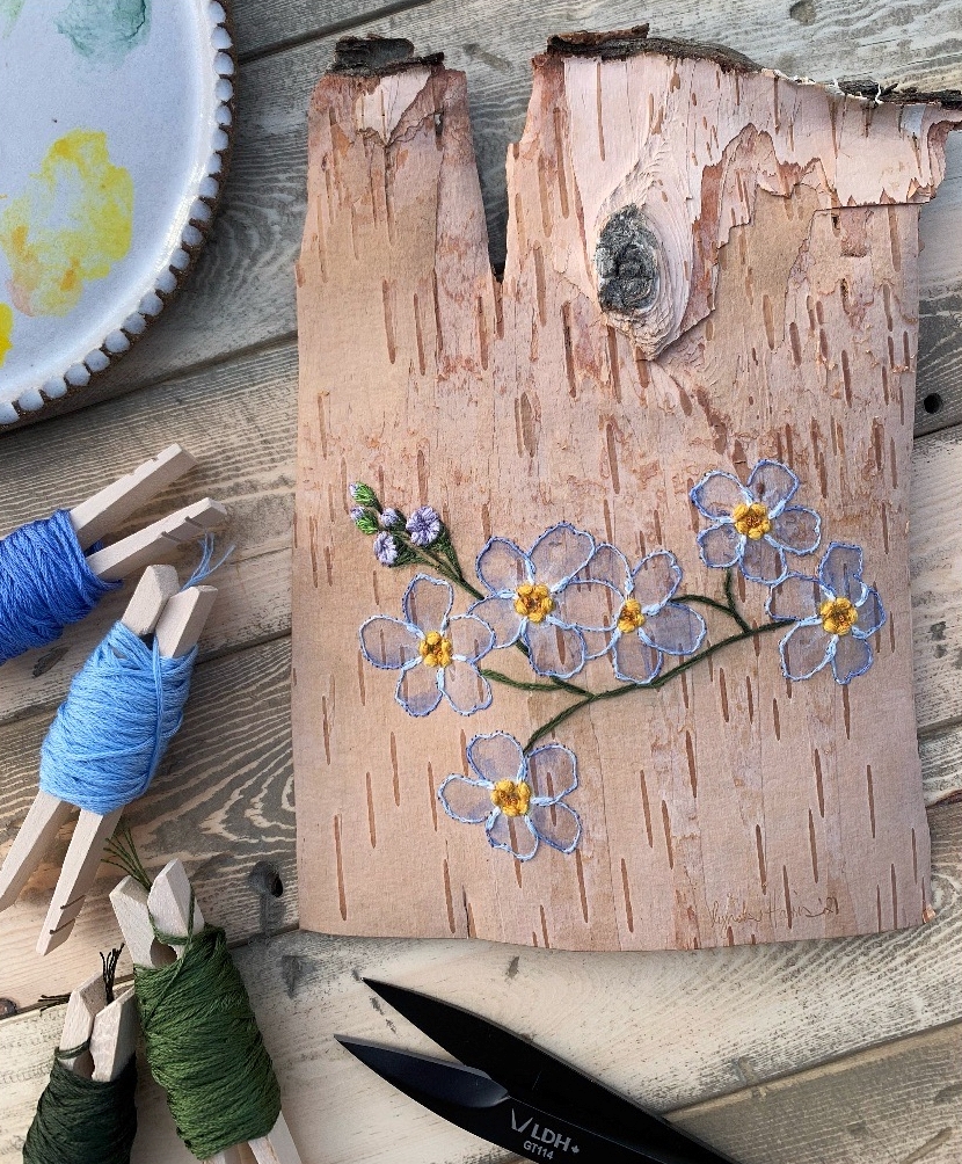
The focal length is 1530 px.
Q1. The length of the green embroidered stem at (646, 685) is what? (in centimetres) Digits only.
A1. 5.6

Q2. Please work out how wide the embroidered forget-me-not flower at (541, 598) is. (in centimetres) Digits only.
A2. 2.8

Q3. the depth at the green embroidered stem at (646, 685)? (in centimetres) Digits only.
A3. 29.7

